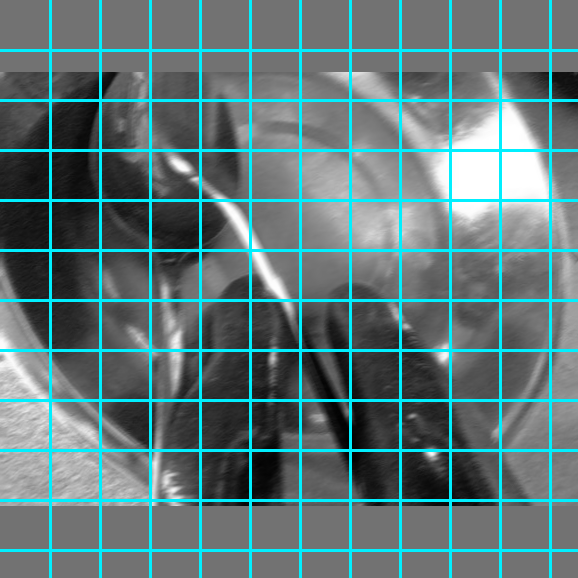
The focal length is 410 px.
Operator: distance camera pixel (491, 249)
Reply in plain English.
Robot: It's roughly 15.1 cm from the lens.
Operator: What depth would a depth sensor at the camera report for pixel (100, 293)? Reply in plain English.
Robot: Its depth is about 10.3 cm.
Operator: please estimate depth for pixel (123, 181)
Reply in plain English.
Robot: Somewhere near 10.3 cm.
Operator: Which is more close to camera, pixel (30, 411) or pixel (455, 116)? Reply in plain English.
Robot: Pixel (30, 411) is nearer the lens.
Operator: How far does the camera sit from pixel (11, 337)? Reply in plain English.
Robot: Approximately 7.5 cm.
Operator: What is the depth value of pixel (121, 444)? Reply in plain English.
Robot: That's 8.1 cm.
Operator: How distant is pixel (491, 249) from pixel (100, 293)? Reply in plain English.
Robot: Just about 13.5 cm.
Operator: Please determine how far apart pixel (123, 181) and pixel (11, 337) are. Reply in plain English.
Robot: Looks like 4.7 cm.
